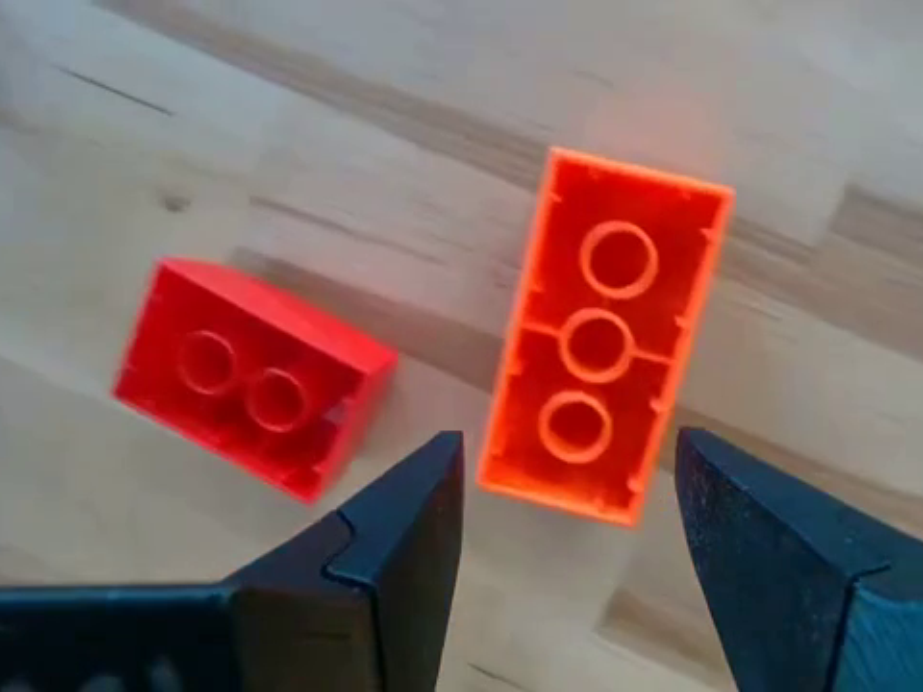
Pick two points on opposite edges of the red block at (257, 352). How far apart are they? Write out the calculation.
Physical size ≈ 3.5 cm
Endpoints: (207, 446), (289, 295)
Size in the image = √((289 − 207)² + (446 − 295)²) = 172 px
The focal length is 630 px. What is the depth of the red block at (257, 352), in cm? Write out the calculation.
Distance from the camera = focal length × physical size ÷ size in the image = 630 × 3.5 ÷ 172 = 12.8 cm
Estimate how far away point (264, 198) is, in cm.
13.5
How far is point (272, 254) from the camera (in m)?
0.14
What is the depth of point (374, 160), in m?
0.13
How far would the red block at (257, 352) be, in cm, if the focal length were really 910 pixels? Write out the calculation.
Distance from the camera = focal length × physical size ÷ size in the image = 910 × 3.5 ÷ 172 = 18.5 cm
